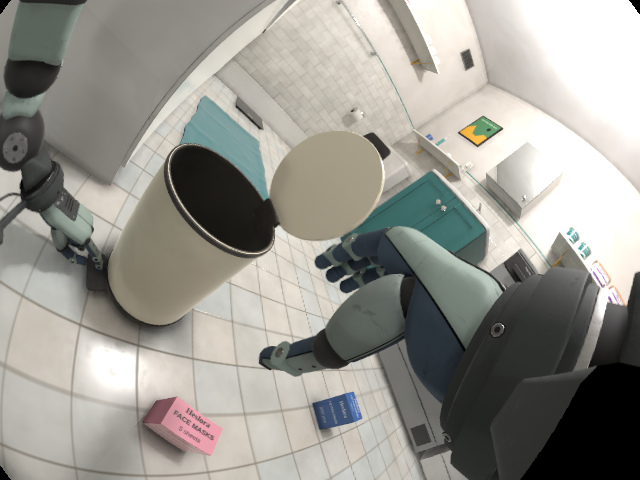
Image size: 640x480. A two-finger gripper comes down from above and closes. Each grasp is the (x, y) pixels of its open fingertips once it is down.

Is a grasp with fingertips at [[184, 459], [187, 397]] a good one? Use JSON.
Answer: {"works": true}

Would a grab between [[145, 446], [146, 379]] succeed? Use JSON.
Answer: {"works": false, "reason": "slips"}

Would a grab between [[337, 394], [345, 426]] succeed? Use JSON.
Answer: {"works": true}

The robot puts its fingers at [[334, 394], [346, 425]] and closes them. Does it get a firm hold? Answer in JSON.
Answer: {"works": true}

